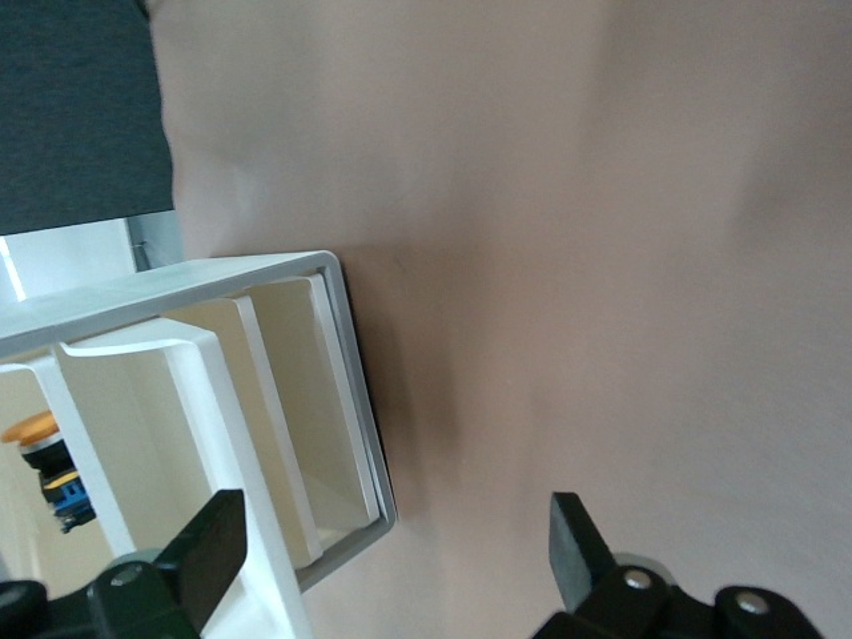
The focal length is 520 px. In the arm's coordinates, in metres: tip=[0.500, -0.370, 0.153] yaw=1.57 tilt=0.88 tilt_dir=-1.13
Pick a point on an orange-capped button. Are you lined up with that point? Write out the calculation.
Orange-capped button: pixel (33, 441)
Where the gripper would land if it went straight down: (638, 357)
Gap right in the picture ≈ -0.274 m
Gap up in the picture ≈ -0.074 m
Picture right, in the arm's axes = (cos(yaw), sin(yaw)) = (cos(1.57), sin(1.57)) = (0.001, 1.000)
Picture up, in the arm's axes = (-sin(yaw), cos(yaw)) = (-1.000, 0.001)
Move = gap right * picture right + gap up * picture up = -0.274 * (0.001, 1.000) + (-0.074) * (-1.000, 0.001) = (0.074, -0.274) m
Goal = tip + move = (0.500, -0.370) + (0.074, -0.274) = (0.574, -0.644) m
Length of the move = sqrt(0.074^2 + (-0.274)^2) = 0.284 m
Lined up (within 0.02 m)? 0.284 >= 0.02, so no
